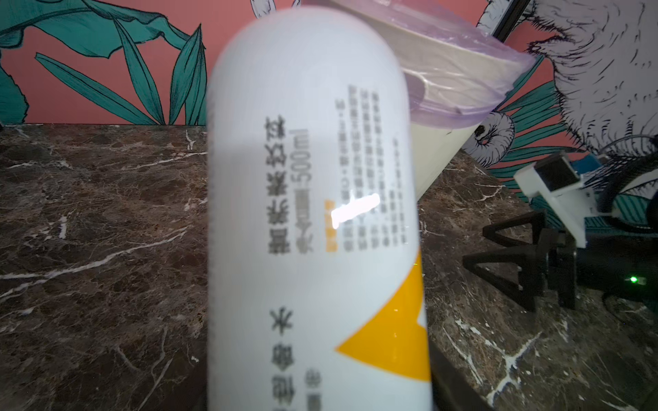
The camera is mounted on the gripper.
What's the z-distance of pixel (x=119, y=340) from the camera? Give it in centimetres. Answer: about 25.1 cm
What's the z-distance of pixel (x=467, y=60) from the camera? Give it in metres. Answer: about 0.182 m
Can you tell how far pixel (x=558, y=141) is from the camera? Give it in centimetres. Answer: about 62.5 cm
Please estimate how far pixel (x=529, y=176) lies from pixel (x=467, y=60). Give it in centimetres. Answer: about 15.9 cm
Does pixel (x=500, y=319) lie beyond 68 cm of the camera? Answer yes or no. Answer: no
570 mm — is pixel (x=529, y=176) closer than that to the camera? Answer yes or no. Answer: yes
